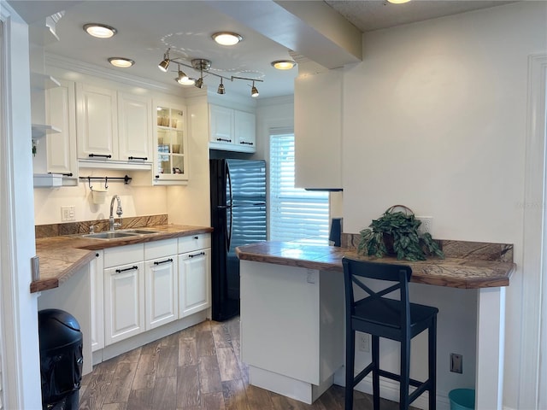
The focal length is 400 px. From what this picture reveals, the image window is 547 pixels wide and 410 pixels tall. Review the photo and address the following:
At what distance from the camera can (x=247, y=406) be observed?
2447 millimetres

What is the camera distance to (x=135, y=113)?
3566 mm

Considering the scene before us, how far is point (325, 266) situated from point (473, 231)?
0.86 m

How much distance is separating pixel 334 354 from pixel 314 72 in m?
1.87

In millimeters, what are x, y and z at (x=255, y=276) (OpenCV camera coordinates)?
(-120, 467, 2600)

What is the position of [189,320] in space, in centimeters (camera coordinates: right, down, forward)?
(-82, 113, 387)

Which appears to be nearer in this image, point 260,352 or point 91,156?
point 260,352

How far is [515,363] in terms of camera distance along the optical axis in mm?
2100

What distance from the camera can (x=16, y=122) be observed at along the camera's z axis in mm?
1601

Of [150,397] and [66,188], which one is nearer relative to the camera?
[150,397]

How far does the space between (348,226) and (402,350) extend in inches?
38.5

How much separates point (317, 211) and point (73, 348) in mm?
2823

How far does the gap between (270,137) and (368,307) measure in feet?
9.34

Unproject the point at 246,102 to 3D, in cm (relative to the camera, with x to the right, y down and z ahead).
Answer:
(-30, -114, 442)

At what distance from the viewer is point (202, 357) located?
3154 millimetres

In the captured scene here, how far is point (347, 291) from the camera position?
196cm

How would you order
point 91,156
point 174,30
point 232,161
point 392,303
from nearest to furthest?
point 392,303, point 174,30, point 91,156, point 232,161

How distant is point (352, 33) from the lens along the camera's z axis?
2373 mm

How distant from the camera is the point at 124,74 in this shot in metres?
3.42

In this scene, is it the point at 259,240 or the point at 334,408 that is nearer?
the point at 334,408

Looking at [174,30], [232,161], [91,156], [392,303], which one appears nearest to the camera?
[392,303]

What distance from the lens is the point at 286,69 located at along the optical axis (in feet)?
10.7

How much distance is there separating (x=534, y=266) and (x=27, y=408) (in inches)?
96.9
